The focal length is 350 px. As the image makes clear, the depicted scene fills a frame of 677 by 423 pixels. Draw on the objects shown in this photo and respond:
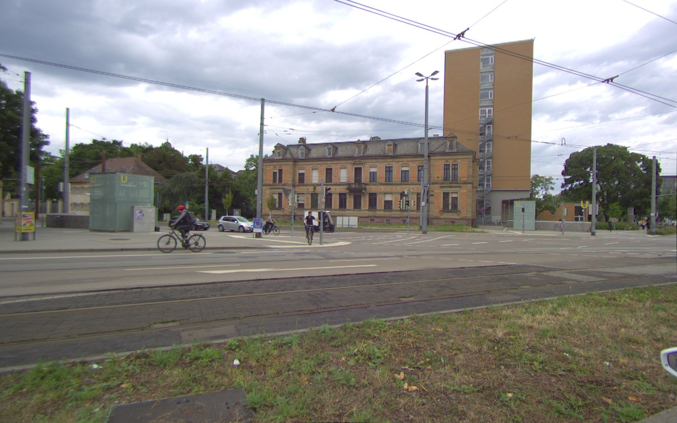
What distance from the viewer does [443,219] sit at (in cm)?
4983

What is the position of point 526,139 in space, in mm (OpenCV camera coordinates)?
(39228, -15101, 73364)

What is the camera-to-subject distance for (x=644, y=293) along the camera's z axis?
6415 mm

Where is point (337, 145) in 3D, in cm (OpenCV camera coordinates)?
(-69, -1164, 6116)

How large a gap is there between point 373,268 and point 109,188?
77.7 feet

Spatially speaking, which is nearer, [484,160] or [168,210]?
[168,210]

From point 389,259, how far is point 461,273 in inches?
116

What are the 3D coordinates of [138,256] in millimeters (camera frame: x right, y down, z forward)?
(-6712, 1343, 11486)

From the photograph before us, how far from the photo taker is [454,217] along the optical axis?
51.7 meters

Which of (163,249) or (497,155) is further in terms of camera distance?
(497,155)

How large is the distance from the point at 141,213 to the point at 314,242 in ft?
47.8

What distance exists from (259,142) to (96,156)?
249ft

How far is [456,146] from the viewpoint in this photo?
5173 centimetres

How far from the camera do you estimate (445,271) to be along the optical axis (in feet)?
30.1

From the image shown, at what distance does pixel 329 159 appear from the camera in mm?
59186

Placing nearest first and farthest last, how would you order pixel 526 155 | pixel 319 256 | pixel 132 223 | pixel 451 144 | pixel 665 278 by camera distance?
pixel 665 278 → pixel 319 256 → pixel 132 223 → pixel 451 144 → pixel 526 155

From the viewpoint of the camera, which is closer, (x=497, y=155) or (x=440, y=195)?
(x=440, y=195)

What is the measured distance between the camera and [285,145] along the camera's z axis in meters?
63.8

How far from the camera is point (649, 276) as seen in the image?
9.04 meters

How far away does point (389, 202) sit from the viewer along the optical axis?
204ft

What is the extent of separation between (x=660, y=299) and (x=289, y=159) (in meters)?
58.0

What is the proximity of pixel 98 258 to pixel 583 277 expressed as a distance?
540 inches

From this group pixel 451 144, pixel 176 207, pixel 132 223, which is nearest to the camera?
pixel 132 223
